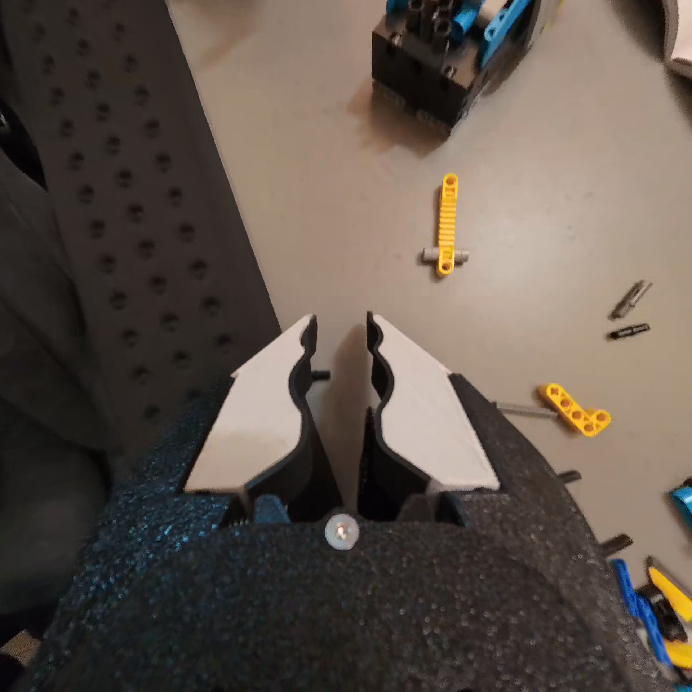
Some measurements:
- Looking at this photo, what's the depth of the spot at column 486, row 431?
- 7.5 cm
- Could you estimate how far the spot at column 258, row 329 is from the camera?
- 15.3 cm
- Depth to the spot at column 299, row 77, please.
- 17.8 cm
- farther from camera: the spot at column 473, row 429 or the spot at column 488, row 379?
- the spot at column 488, row 379
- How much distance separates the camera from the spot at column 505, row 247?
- 16.2 cm
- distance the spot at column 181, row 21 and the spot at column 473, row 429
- 29.2 cm
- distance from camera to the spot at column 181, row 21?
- 18.7 cm
